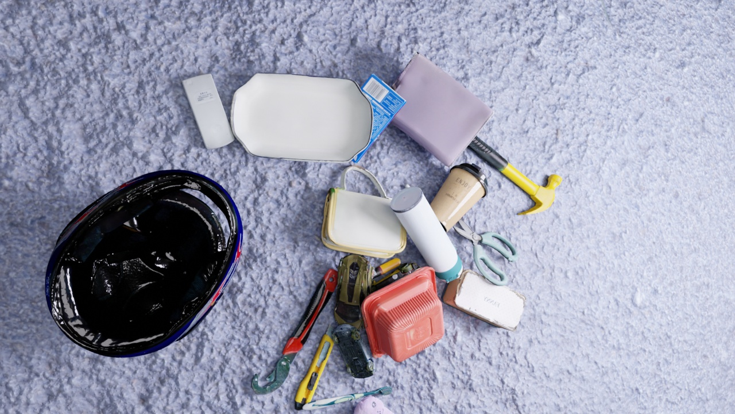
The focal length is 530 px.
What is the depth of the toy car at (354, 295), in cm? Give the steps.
Opposite edges: (356, 254), (350, 325)
Physical size across the view ≈ 13.7 cm
Size in pixels = sqrt((356 - 350)^2 + (325 - 254)^2) = 71 px
Depth = focal length * physical size / size in pixels = 530 * 13.7 / 71 = 102.3 cm
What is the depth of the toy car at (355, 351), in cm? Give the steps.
Opposite edges: (342, 324), (365, 377)
Physical size across the view ≈ 11.5 cm
Size in pixels = sqrt((365 - 342)^2 + (377 - 324)^2) = 58 px
Depth = focal length * physical size / size in pixels = 530 * 11.5 / 58 = 105.1 cm
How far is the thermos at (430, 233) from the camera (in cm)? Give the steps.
Opposite edges: (401, 190), (457, 277)
Physical size across the view ≈ 20.8 cm
Size in pixels = sqrt((457 - 401)^2 + (277 - 190)^2) = 103 px
Depth = focal length * physical size / size in pixels = 530 * 20.8 / 103 = 107.0 cm
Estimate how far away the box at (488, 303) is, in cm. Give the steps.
Opposite edges: (447, 282), (521, 317)
Physical size across the view ≈ 17.3 cm
Size in pixels = sqrt((521 - 447)^2 + (317 - 282)^2) = 82 px
Depth = focal length * physical size / size in pixels = 530 * 17.3 / 82 = 111.8 cm
